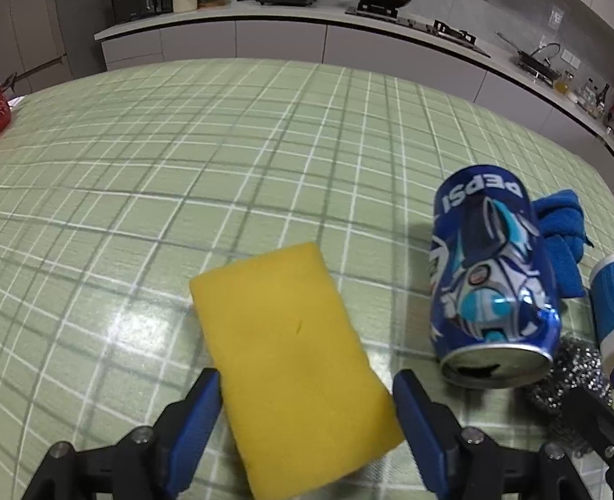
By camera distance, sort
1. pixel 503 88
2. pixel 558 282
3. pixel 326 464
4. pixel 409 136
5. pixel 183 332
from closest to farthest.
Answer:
pixel 326 464 → pixel 183 332 → pixel 558 282 → pixel 409 136 → pixel 503 88

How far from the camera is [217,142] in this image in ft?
0.765

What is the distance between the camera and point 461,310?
0.107m

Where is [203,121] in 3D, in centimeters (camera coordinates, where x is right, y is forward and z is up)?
(-9.4, 25.5, 12.2)

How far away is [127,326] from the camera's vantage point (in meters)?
0.134

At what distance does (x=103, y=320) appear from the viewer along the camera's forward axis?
0.134 metres

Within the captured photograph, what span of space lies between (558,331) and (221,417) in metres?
0.148

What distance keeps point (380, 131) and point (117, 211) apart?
230mm

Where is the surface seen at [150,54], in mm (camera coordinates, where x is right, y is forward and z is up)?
(-859, 1306, 1150)

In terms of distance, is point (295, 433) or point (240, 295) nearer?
point (295, 433)

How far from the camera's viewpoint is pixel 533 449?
0.350 ft

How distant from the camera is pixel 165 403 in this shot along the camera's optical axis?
0.113 m

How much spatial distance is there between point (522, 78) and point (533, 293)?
5.450 ft

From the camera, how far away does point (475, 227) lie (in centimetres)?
12.6

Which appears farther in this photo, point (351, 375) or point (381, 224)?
point (381, 224)

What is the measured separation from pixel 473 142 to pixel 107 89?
48.1cm

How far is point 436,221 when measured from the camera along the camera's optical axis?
6.36 inches

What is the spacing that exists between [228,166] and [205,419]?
0.175 metres

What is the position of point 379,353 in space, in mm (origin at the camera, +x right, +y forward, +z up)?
(35, 138, -49)

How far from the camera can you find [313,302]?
126 millimetres

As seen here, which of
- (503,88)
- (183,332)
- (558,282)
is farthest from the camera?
(503,88)

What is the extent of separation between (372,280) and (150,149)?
0.207 meters
